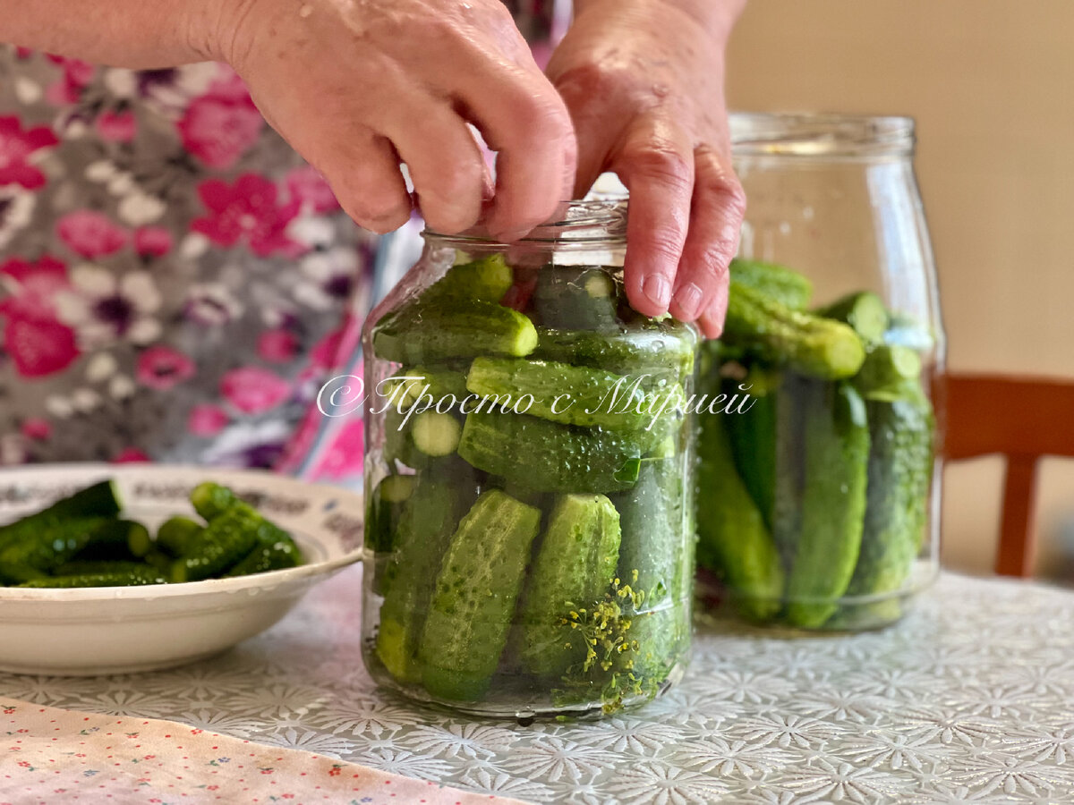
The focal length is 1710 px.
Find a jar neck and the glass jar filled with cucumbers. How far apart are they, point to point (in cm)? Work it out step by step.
Jar neck: pixel (820, 138), depth ≈ 84.8 cm
Glass jar filled with cucumbers: pixel (822, 385), depth ≈ 80.7 cm
Difference in the image plane ≈ 12.3 cm
Depth difference = 84.8 - 80.7 = 4.1 cm
Total distance = √(difference in the image plane² + depth difference²) = √(12.3² + 4.1²) = 13.0 cm
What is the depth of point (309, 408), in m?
1.100
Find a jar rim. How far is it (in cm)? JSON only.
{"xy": [559, 225], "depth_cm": 69.9}
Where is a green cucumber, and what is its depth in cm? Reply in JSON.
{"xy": [829, 504], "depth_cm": 80.4}
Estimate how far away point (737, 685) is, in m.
0.757
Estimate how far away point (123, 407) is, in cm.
105.9
